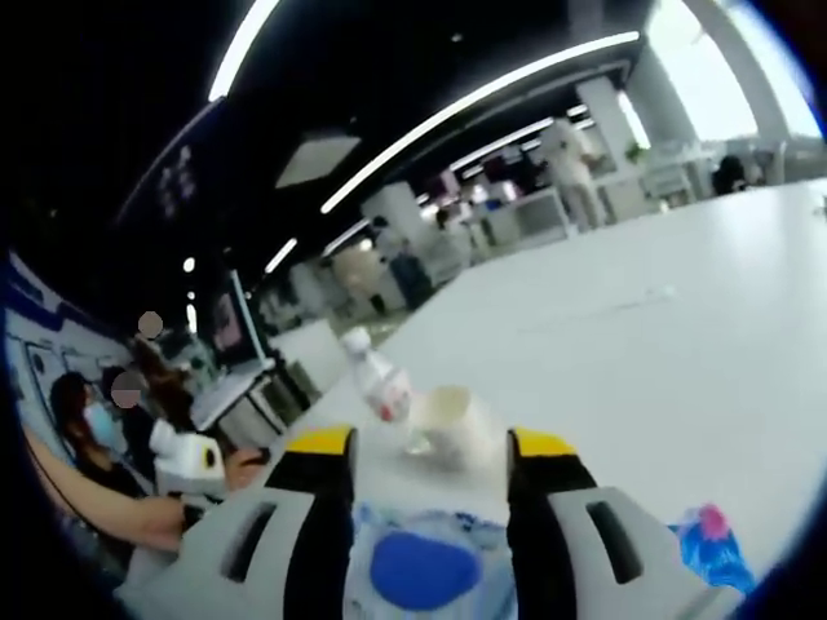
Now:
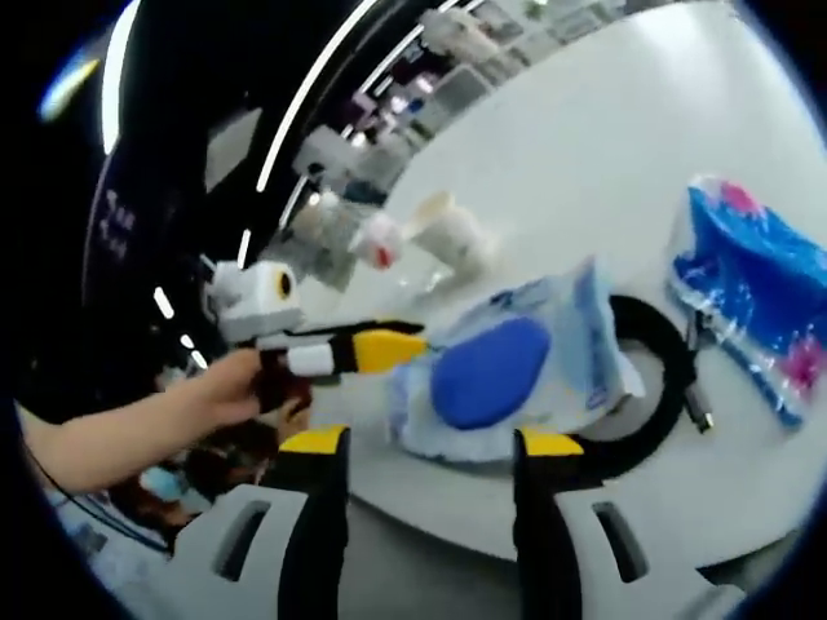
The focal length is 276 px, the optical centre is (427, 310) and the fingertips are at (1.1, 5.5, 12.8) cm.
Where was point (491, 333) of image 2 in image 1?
[441, 547]
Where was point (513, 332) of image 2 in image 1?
[456, 560]
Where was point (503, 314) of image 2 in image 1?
[459, 534]
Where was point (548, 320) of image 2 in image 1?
[486, 568]
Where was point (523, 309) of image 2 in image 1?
[476, 542]
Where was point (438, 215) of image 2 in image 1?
[449, 425]
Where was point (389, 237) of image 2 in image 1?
[399, 401]
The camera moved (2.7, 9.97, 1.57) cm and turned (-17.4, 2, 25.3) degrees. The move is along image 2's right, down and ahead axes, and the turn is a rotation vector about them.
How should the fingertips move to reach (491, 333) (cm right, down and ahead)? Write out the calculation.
In image 1: (441, 547)
Lens distortion: too large to triangulate
Depth ≈ 19.6 cm
Right of the camera = (x − centre x) × depth ÷ focal length = (491 − 427) × 19.6 ÷ 276 = 4.5 cm
Down from the camera = (y − centre y) × depth ÷ focal length = (333 − 310) × 19.6 ÷ 276 = 1.6 cm
From the fingertips = (right, down, depth) − fingertips = (4.5, 1.6, 19.6) − (1.1, 5.5, 12.8) = (3.4, -3.9, 6.8) cm
Between the fingers? no
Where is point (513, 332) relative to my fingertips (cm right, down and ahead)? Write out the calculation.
In image 1: (456, 560)
Lens distortion: too large to triangulate
Depth ≈ 17.8 cm
Right of the camera ≈ 5.8 cm
Down from the camera ≈ 1.5 cm
From the fingertips = (right, down, depth) − fingertips = (5.8, 1.5, 17.8) − (1.1, 5.5, 12.8) = (4.7, -4.0, 5.0) cm
Between the fingers? no
